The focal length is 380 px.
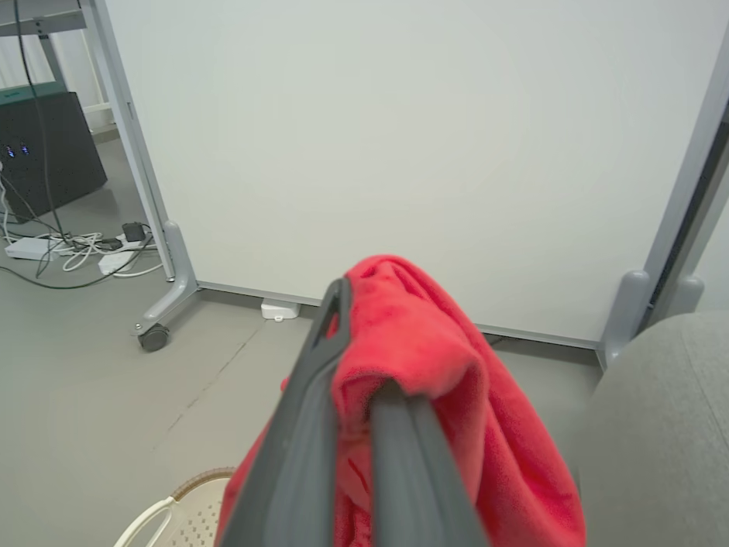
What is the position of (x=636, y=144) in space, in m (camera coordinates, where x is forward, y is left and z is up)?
(0.536, -0.389, 0.185)

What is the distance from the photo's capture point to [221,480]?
17.50 inches

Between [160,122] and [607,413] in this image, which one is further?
[160,122]

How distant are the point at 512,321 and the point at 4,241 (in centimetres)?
182.1

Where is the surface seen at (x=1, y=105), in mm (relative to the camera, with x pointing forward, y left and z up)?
(1323, 1366, 631)

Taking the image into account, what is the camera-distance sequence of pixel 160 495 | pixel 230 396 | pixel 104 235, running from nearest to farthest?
pixel 160 495, pixel 230 396, pixel 104 235

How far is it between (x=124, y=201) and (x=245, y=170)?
129.3 centimetres

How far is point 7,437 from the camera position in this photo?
661mm

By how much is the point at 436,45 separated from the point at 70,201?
6.310ft

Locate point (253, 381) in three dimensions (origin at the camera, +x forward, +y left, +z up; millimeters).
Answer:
(765, 227, -220)

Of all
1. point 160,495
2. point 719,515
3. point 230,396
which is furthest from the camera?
point 230,396

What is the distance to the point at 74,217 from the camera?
5.187ft

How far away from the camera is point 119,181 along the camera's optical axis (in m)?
1.928

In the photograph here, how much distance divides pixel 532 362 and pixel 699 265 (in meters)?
0.334

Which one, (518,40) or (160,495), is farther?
(160,495)

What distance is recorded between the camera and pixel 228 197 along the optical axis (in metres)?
0.791

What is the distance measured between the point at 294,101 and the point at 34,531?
0.783m

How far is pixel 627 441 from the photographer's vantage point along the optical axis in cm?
35.4

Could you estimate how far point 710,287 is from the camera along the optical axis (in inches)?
23.99

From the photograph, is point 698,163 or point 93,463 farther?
point 93,463

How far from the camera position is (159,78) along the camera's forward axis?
0.694 metres

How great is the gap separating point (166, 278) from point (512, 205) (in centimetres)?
97.4

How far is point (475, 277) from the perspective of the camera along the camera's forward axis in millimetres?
723
